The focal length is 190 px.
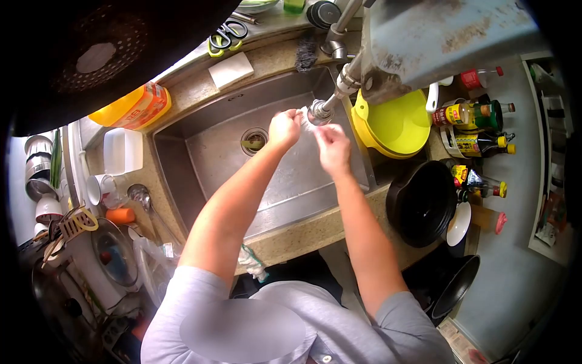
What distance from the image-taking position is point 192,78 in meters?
0.399

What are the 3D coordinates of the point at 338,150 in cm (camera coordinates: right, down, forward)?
(9.1, -6.0, 37.7)

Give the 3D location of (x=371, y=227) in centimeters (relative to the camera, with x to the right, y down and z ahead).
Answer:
(14.9, 9.4, 33.2)

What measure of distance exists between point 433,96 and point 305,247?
534 millimetres

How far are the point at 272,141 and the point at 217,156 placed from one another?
34.2cm

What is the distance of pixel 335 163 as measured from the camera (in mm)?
380

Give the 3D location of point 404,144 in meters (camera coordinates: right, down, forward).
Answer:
(0.330, -0.104, 0.485)

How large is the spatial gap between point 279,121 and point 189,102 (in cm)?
25.6

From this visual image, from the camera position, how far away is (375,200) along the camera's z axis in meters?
0.502

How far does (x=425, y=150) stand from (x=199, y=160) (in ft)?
2.699

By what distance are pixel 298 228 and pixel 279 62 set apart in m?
0.447

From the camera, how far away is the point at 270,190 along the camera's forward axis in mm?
707

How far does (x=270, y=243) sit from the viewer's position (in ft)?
1.580

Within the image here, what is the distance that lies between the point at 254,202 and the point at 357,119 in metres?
0.323

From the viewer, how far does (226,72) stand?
0.388 meters

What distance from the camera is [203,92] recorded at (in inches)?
16.07

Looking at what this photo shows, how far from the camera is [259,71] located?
1.387ft

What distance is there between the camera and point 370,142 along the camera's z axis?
453mm
